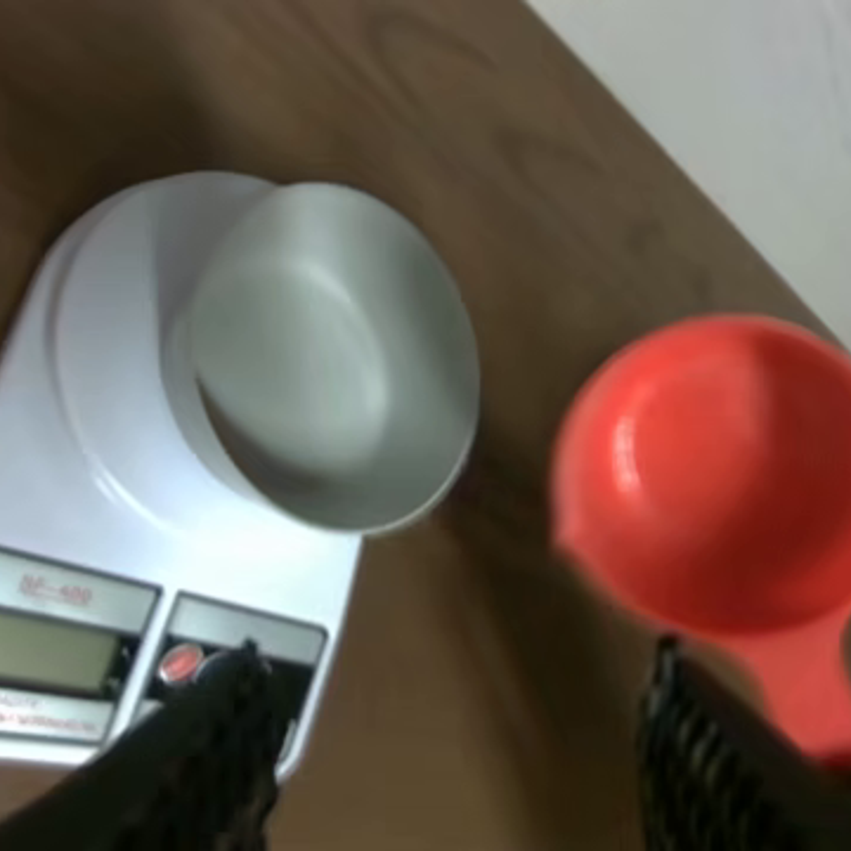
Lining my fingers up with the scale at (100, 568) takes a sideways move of 123 millimetres left.
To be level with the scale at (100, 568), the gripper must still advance 139 millimetres.
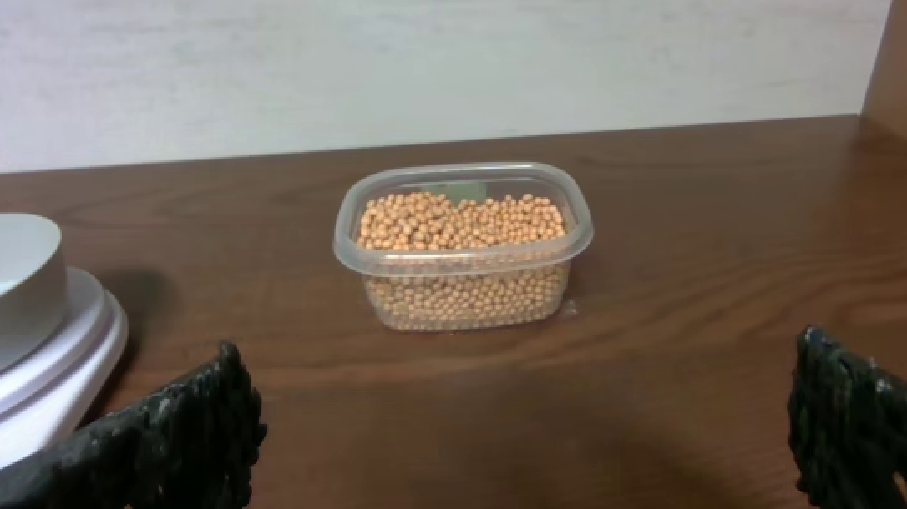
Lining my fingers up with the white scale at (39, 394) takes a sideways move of 245 millimetres left.
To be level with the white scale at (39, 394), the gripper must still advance 139 millimetres.
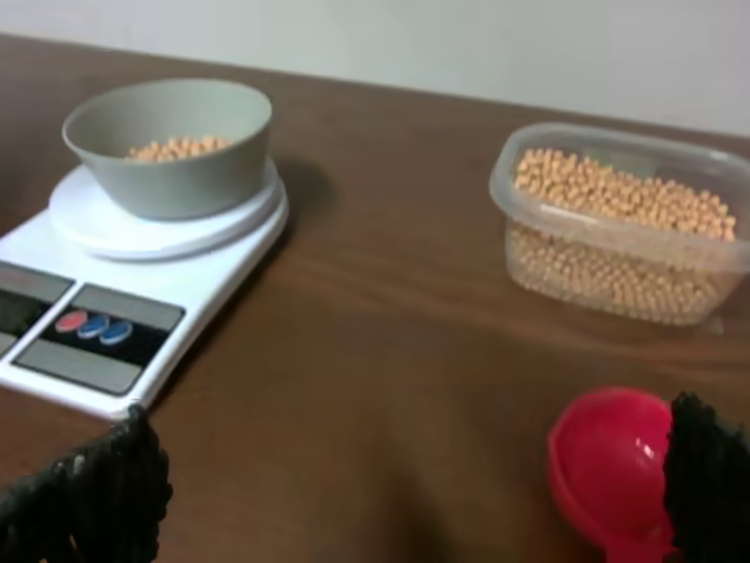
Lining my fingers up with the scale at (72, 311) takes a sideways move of 187 millimetres left.
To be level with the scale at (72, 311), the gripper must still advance 174 millimetres.
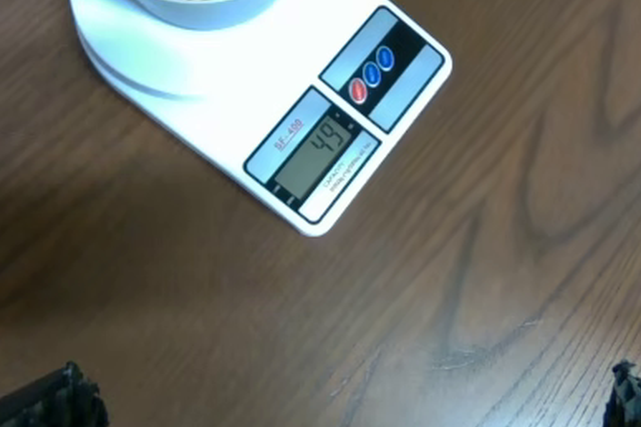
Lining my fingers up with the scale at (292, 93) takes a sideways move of 39 millimetres left.
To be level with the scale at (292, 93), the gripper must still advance 254 millimetres.
